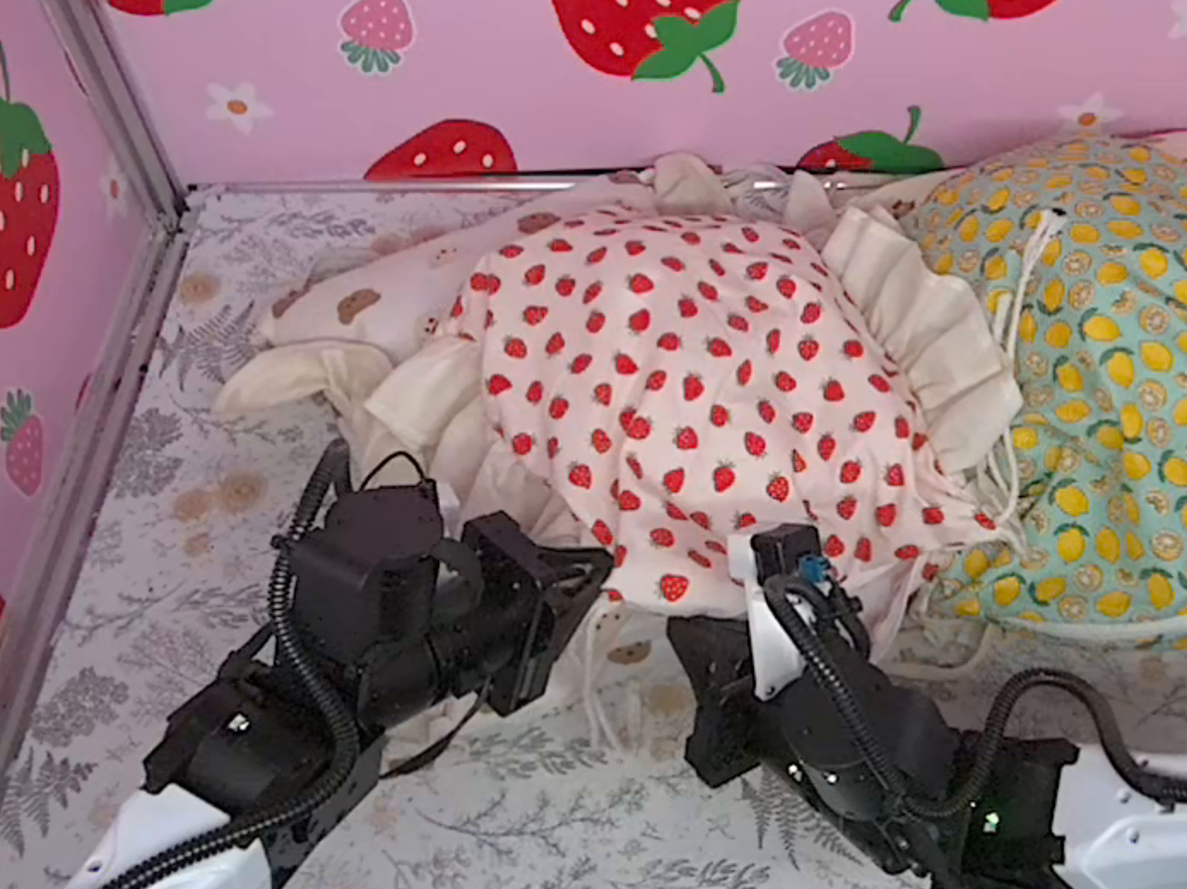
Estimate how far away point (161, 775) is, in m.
0.540
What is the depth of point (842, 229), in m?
1.031
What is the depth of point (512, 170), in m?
1.282
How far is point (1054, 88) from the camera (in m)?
1.212
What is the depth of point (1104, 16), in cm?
113.5
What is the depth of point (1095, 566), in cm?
86.3
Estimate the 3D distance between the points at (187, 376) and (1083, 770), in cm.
82.9
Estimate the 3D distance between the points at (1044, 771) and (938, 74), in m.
0.744
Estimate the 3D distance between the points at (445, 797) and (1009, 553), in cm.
42.9
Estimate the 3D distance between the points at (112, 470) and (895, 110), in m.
0.789
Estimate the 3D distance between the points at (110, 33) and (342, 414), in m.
0.416
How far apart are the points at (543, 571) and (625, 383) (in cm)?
20.4
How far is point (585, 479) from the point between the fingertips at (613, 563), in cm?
5.8
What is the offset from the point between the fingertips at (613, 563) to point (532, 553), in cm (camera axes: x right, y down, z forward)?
-4.5, -1.3, -3.7
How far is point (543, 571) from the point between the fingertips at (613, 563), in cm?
10.5
